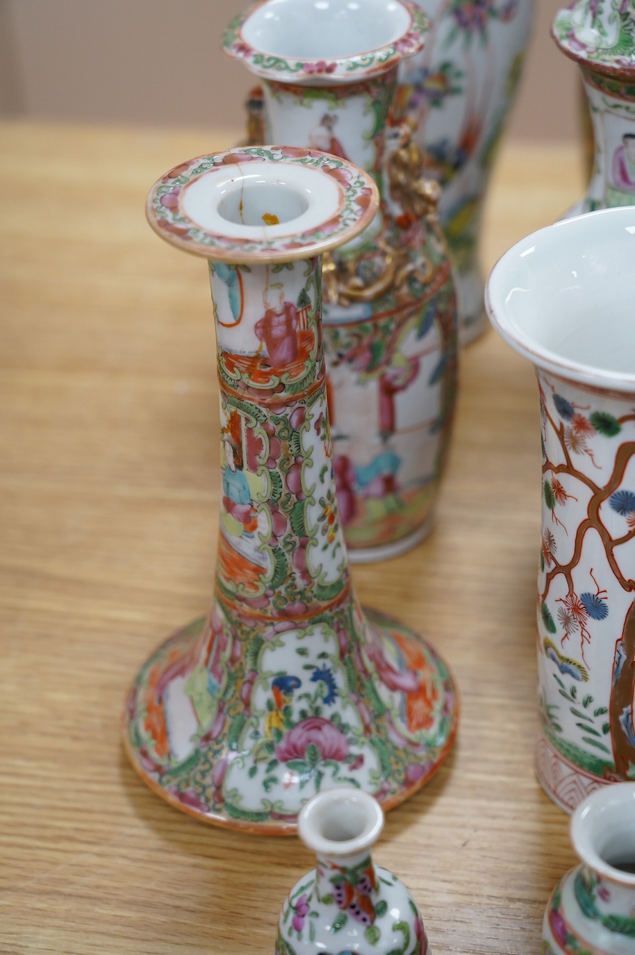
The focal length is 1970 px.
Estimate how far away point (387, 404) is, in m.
0.745
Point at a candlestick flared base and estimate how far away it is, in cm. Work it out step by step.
Position in the image: (290, 720)
Edges: (124, 740), (454, 697)
Size in pixels = sqrt((454 - 124)^2 + (740 - 697)^2) = 333 px
True size: about 11.3 cm
Depth = focal length * true size / size in pixels = 1970 * 11.3 / 333 = 66.8 cm
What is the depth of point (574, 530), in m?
0.608
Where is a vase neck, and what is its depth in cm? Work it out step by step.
Position in the image: (333, 117)
Edges: (267, 110), (387, 124)
Size in pixels = sqrt((387 - 267)^2 + (124 - 110)^2) = 121 px
True size: about 4.3 cm
Depth = focal length * true size / size in pixels = 1970 * 4.3 / 121 = 70.0 cm
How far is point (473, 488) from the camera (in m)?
0.828
